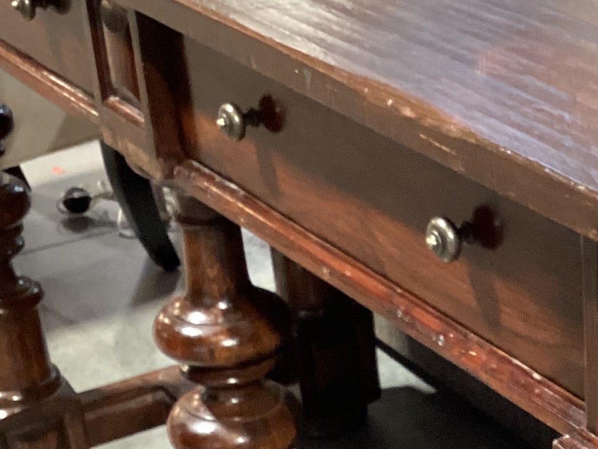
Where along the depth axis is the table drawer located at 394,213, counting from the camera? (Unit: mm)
I'd say 1956 mm.

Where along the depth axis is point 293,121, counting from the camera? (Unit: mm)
I'd say 2062 mm.

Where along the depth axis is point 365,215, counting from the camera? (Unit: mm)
I'd say 1997 mm.

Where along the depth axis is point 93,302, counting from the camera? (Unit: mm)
I'd say 3951 mm.

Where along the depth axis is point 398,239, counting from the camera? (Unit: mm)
I'd say 1963 mm.

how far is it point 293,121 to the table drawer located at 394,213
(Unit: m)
approx 0.165 m

